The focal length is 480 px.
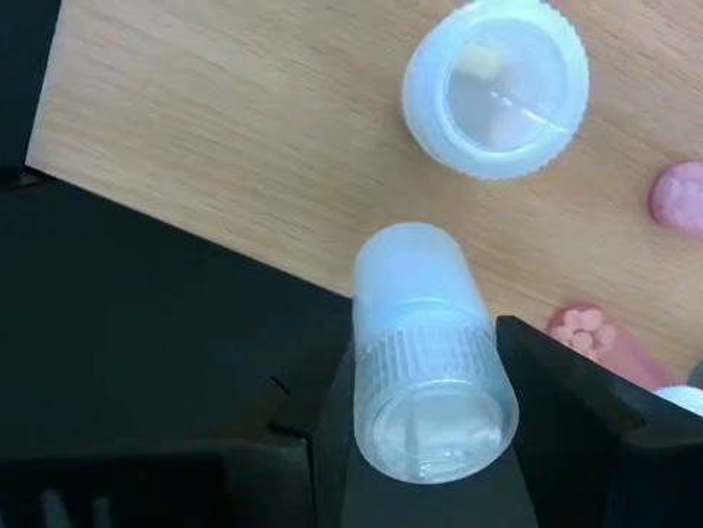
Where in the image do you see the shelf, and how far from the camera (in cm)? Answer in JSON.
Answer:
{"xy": [221, 134], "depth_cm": 14.8}

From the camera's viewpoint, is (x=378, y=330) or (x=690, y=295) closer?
(x=378, y=330)

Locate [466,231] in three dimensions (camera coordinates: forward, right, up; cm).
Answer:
(15.1, 3.7, 1.1)

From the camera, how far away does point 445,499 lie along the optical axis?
0.780 ft

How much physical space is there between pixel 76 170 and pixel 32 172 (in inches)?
1.24

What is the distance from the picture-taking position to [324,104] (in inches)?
5.63

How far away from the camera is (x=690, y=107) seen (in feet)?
0.441

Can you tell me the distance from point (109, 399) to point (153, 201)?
11.3 centimetres

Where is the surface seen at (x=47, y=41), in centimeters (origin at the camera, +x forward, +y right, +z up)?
(14.9, -9.0, 6.6)

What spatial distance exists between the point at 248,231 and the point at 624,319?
131mm

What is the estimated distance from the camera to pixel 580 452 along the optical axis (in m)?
0.064

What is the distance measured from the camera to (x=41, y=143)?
6.00 inches

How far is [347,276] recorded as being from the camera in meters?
0.159

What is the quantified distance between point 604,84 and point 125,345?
0.679 feet

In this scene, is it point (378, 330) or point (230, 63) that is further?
point (230, 63)

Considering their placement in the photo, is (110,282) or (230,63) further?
(110,282)

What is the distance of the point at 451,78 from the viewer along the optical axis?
8.4cm

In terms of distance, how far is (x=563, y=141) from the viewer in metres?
0.083
